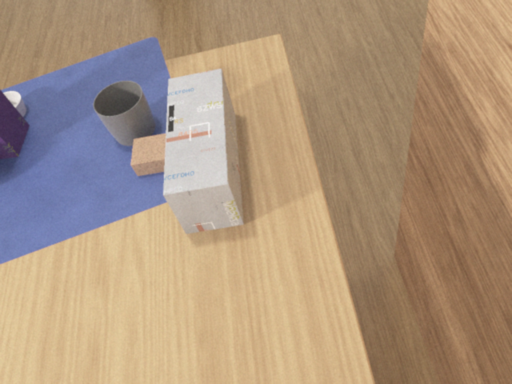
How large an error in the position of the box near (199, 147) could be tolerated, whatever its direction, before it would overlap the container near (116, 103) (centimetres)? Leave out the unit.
5
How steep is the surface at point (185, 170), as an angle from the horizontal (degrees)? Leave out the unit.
0
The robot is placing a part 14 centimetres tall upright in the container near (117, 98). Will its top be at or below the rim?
no
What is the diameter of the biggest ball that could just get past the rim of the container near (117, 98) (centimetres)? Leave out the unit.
7
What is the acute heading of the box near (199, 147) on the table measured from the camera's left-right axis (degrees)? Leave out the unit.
85
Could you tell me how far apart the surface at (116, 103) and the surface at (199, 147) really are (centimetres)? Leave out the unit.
23
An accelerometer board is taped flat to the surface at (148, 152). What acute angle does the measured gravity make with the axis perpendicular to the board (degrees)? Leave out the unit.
0
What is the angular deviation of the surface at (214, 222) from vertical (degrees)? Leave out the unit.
0
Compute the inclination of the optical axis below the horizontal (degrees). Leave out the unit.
53
